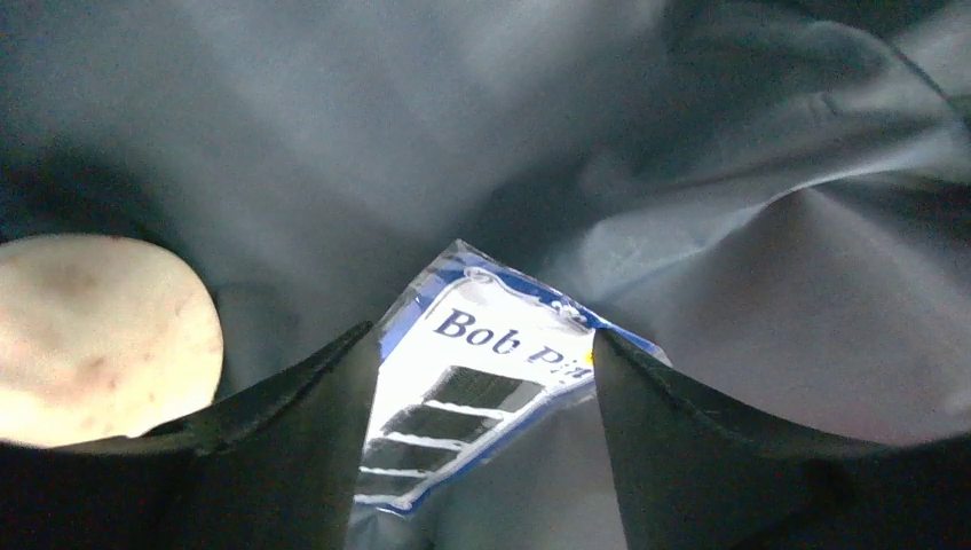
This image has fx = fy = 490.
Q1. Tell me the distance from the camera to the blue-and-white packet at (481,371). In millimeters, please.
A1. approx. 170 mm

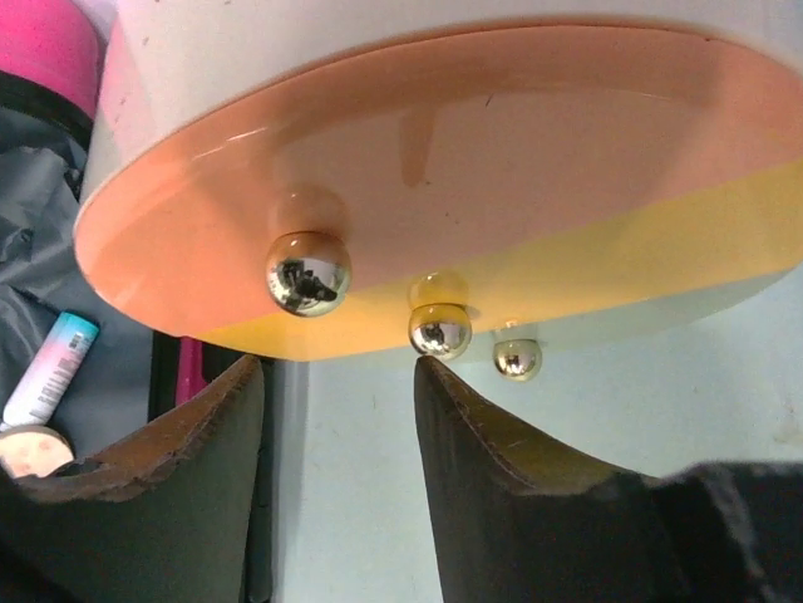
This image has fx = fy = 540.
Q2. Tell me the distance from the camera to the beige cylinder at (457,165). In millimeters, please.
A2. approx. 111 mm

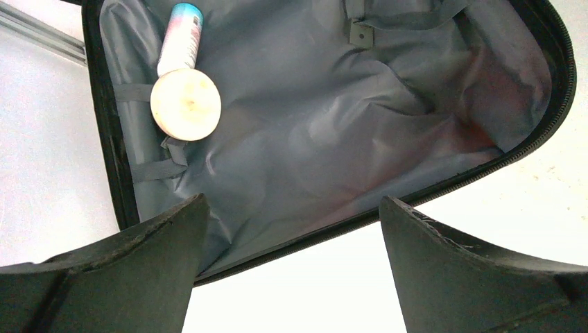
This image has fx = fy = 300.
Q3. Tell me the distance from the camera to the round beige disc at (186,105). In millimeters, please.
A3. approx. 369 mm

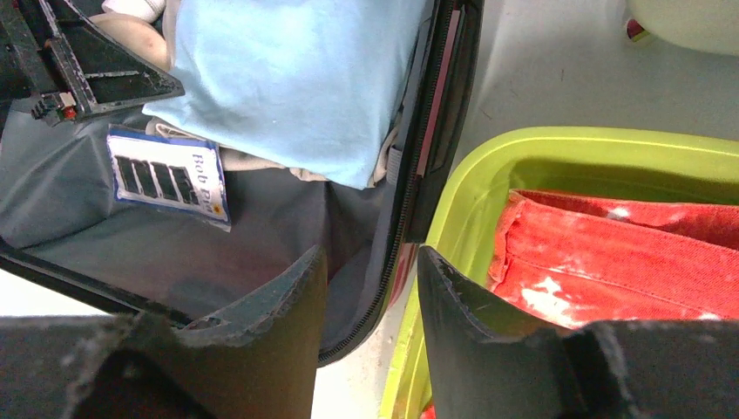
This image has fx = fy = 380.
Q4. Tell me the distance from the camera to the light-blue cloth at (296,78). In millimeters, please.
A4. approx. 308 mm

